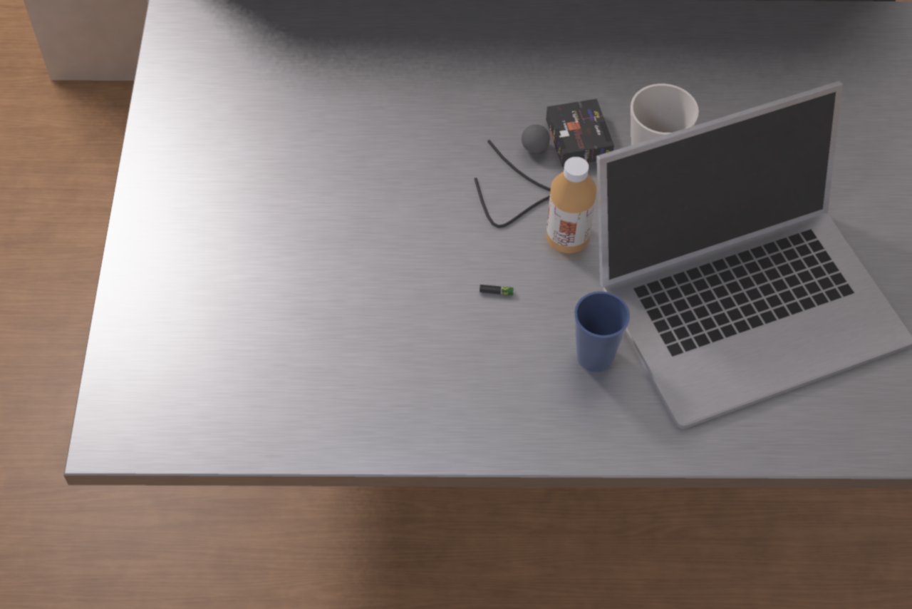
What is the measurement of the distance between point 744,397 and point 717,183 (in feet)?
0.896

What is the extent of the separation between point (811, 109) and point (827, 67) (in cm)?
32.8

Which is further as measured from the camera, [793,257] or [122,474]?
[793,257]

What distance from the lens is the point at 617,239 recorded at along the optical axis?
1.734 metres

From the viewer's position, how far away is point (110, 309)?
1.767m

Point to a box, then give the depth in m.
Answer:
(578, 130), 1.905 m

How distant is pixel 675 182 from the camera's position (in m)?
1.711

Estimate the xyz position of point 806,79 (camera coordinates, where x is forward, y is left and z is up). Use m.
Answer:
(2.000, -0.510, 0.327)

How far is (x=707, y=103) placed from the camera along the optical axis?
77.69 inches

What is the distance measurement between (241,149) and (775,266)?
2.451 feet

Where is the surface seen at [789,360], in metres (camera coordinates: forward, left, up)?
(1.717, -0.417, -0.070)

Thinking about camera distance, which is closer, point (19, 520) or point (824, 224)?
point (824, 224)

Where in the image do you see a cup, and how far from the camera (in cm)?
[599,321], 171.1 cm

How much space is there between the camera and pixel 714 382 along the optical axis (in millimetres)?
1698

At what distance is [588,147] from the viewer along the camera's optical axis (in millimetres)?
1888

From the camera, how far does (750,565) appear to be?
2.345 m

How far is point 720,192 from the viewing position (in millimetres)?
1750

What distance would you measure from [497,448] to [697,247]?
388 millimetres
